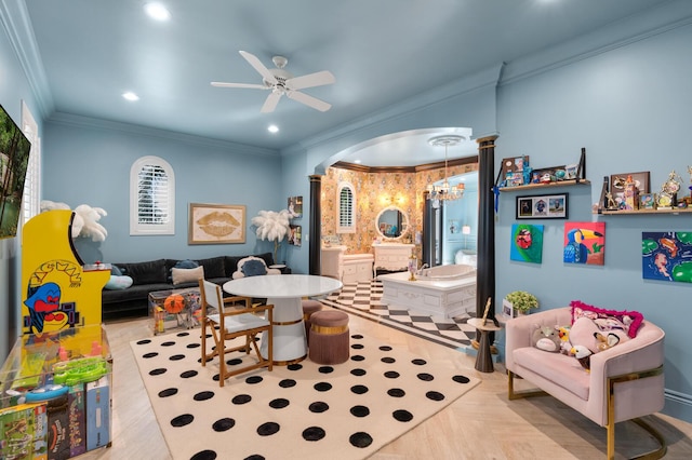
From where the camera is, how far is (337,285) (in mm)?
3227

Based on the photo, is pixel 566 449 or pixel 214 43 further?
pixel 214 43

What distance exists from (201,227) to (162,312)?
89.0 inches

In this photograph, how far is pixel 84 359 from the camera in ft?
7.62

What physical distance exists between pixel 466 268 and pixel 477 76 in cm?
392

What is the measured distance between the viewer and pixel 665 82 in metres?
2.51

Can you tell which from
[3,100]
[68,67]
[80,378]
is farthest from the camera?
[68,67]

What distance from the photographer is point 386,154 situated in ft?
23.8

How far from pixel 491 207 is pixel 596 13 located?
177cm

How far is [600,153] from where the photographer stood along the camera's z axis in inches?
111

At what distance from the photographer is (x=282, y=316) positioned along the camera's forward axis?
3.25 meters

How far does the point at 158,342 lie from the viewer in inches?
152

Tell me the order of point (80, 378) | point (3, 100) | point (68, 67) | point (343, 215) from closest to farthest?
point (80, 378), point (3, 100), point (68, 67), point (343, 215)

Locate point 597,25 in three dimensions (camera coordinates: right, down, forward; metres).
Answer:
(2.07, -1.69, 2.72)

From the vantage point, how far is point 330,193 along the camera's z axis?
7938 millimetres

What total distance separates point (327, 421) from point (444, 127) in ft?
10.9

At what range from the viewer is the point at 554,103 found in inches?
122

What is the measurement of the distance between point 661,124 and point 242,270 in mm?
5473

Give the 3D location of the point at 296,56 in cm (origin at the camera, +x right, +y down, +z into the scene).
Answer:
(-48, -170, 323)

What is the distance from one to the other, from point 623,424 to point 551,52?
311cm

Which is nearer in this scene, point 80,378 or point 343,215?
point 80,378

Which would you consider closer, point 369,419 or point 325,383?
point 369,419

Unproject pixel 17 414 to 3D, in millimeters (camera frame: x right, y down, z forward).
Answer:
(-1775, 997, 1786)
